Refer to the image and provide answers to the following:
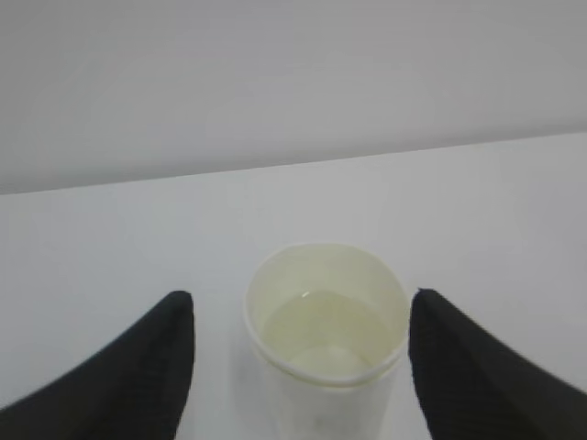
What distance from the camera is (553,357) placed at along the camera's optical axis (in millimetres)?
256

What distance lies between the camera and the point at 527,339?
268 mm

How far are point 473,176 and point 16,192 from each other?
451 mm

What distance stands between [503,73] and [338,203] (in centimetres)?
22.1

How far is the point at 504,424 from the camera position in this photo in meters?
0.069

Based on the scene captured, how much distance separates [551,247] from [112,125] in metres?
0.390

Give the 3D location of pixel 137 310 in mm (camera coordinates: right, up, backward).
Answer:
(-104, -70, -303)

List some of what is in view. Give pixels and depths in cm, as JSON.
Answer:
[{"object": "cup", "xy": [327, 342], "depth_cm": 23.0}]

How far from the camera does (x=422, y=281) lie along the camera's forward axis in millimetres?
312

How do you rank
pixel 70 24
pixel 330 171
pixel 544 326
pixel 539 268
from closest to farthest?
pixel 544 326
pixel 539 268
pixel 70 24
pixel 330 171

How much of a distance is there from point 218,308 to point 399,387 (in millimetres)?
124

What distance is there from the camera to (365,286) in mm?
211

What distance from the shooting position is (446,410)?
0.314ft

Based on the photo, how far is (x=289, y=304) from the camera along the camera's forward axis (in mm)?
218

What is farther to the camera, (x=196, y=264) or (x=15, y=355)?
(x=196, y=264)

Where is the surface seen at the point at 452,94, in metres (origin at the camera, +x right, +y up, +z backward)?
(0.162, 0.112, -0.462)

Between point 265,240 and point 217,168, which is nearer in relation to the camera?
point 265,240

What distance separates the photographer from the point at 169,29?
0.385m
